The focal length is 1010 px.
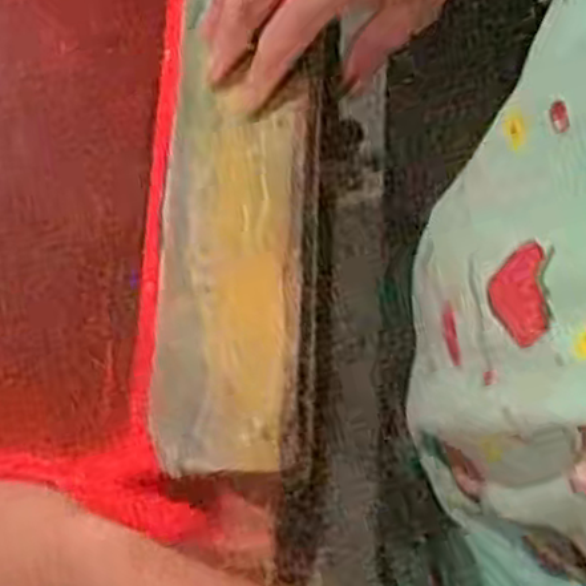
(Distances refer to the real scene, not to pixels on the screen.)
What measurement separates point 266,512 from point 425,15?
28.7cm

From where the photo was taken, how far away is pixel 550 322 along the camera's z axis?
38.8cm

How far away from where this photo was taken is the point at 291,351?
1.757ft

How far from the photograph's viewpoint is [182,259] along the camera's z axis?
579mm

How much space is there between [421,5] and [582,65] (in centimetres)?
20.2

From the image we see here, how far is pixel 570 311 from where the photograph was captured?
0.377 m

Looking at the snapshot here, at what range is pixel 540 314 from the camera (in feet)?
1.301

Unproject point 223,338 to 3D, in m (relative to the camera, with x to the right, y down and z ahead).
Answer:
(-0.038, 0.025, 0.555)

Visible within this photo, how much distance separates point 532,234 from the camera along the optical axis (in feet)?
1.350

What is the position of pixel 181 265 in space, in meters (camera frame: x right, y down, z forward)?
(-0.065, -0.016, 0.578)

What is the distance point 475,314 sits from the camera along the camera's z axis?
453mm

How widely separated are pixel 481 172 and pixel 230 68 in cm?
17.9

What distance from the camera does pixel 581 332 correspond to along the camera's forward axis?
14.48 inches

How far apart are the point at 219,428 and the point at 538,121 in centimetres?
23.9

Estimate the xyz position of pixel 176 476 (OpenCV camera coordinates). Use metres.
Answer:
(-0.064, 0.099, 0.550)

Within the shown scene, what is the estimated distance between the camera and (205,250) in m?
0.575

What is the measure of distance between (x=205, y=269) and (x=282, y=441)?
11.2 cm
